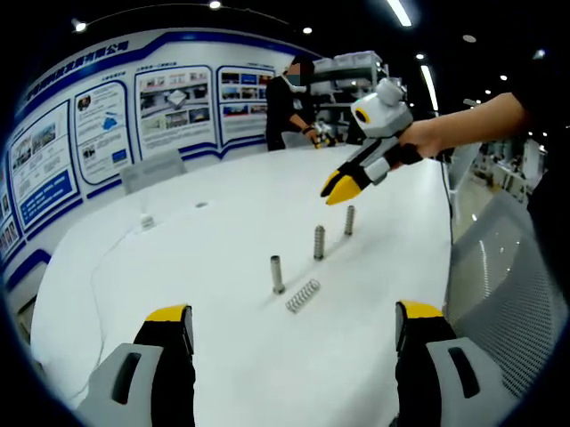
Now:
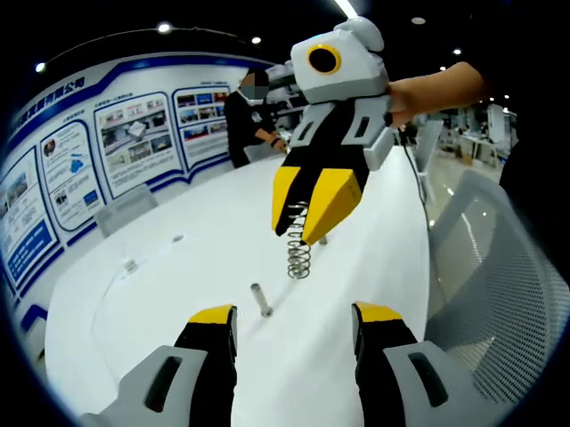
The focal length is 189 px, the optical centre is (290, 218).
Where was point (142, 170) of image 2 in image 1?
[176, 137]
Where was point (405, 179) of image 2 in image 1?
[437, 193]
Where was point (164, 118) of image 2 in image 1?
[205, 91]
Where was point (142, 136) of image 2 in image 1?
[181, 105]
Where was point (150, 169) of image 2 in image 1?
[184, 138]
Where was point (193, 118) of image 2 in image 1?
[235, 96]
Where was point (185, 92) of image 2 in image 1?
[230, 69]
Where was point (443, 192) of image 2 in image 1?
[468, 216]
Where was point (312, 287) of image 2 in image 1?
[333, 273]
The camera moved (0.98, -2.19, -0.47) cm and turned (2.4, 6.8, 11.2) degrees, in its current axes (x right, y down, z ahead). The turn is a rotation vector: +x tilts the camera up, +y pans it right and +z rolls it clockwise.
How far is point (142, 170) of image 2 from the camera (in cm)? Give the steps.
Match in image 1: (176, 137)
Lens distortion: too large to triangulate
Estimated depth ≈ 156.5 cm
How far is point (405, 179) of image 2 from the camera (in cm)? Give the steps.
Match in image 1: (437, 193)
Lens distortion: too large to triangulate
Estimated depth ≈ 60.8 cm
